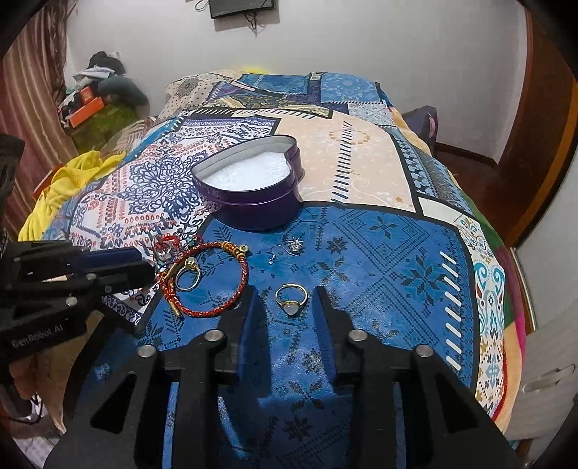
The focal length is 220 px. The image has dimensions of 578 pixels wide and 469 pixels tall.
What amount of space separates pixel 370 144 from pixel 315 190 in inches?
4.73

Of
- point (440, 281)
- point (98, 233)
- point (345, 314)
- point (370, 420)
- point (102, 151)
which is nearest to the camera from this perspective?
point (370, 420)

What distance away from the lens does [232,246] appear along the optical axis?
0.152 metres

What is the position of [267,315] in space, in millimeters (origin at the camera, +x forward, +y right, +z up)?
(120, -8, -43)

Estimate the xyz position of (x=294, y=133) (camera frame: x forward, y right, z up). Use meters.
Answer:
(0.282, 0.017, 0.144)

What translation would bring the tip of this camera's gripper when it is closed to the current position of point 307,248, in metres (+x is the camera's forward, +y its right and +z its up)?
(0.017, 0.016, 0.030)

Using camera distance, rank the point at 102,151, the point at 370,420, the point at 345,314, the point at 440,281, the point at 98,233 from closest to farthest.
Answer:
the point at 370,420 → the point at 345,314 → the point at 440,281 → the point at 98,233 → the point at 102,151

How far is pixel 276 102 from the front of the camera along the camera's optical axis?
348mm

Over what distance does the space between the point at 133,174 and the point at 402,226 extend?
0.284 metres

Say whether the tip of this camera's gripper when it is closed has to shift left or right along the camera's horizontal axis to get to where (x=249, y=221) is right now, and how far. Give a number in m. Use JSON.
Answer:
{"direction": "left", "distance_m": 0.024}

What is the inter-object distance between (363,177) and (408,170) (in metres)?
0.059

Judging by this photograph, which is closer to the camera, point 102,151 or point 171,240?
point 171,240

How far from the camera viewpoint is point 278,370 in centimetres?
9.8

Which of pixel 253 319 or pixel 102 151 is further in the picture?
pixel 102 151

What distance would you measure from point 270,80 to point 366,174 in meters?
0.731

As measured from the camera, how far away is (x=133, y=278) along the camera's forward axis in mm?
121

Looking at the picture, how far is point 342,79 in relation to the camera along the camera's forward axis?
23.48 inches

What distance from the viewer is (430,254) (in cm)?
12.5

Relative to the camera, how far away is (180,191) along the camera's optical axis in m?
0.211

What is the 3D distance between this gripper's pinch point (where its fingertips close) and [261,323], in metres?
0.020

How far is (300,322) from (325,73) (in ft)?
2.807

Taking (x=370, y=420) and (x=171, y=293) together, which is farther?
(x=171, y=293)

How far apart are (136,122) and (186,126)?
0.967m

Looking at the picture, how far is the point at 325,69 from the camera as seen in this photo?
109.3 centimetres

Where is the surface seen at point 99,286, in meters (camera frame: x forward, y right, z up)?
(0.094, -0.105, -0.028)

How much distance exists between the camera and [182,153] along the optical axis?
268mm

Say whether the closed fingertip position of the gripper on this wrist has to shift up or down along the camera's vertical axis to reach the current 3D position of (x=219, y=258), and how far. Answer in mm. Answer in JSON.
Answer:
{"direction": "up", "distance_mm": 22}
